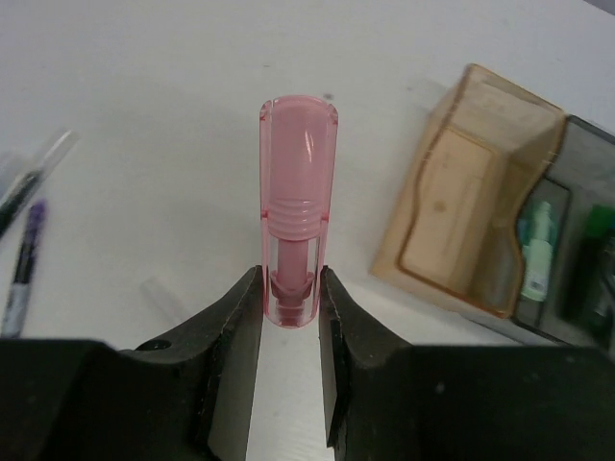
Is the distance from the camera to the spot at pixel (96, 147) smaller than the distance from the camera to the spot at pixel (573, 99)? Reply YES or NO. YES.
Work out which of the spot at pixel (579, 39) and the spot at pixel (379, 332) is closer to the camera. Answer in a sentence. When the spot at pixel (579, 39) and the spot at pixel (379, 332) are compared by distance to the camera, the closer is the spot at pixel (379, 332).
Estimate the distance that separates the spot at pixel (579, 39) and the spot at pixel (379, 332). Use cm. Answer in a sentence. A string stretched from the spot at pixel (579, 39) to the spot at pixel (379, 332) would measure 44.0 centimeters.
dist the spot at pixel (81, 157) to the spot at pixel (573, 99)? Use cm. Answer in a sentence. The spot at pixel (573, 99) lies at a distance from the spot at pixel (81, 157) of about 43.1 centimeters.
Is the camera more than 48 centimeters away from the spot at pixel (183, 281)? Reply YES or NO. NO.
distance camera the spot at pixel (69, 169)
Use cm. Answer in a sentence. In this image, the depth of the spot at pixel (69, 169) is roughly 26.3 centimeters.
